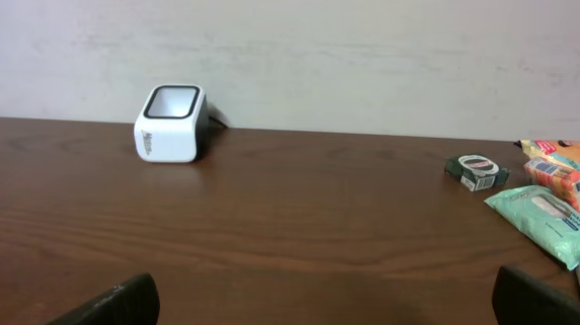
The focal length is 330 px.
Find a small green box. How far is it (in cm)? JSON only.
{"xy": [472, 168], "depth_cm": 46.3}
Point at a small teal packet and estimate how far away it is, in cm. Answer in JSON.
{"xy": [537, 213], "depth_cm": 37.4}
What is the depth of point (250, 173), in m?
0.48
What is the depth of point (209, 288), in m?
0.30
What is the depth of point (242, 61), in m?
0.56
